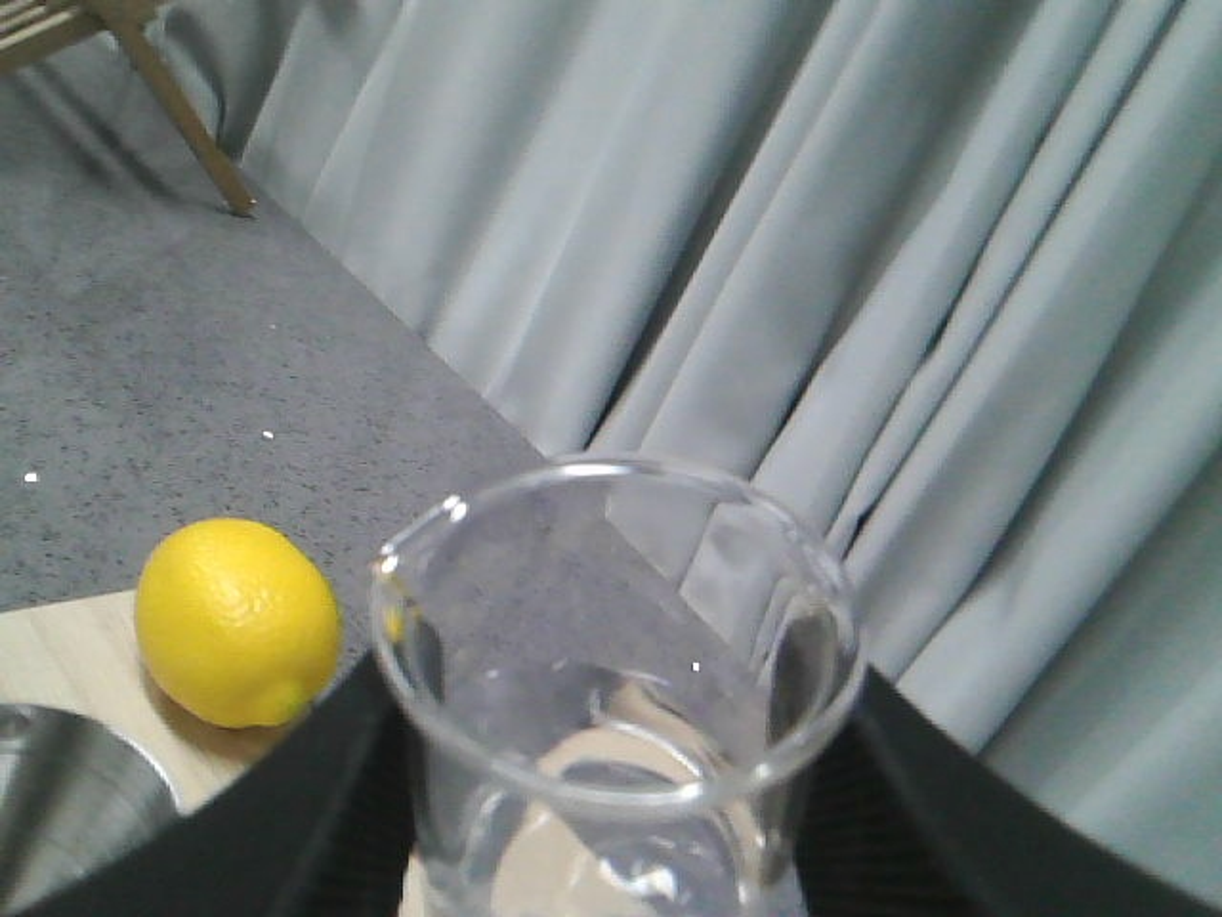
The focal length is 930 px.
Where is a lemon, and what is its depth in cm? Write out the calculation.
Location: (235, 610)
Edges: (238, 518), (238, 726)
Apparent span = 726 - 518 = 208 px
Actual span ≈ 7.6 cm
Depth = focal length × actual span / apparent span = 930 × 7.6 / 208 = 34.0 cm
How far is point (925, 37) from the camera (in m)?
0.534
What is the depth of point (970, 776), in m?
0.081
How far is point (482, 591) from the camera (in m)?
0.108
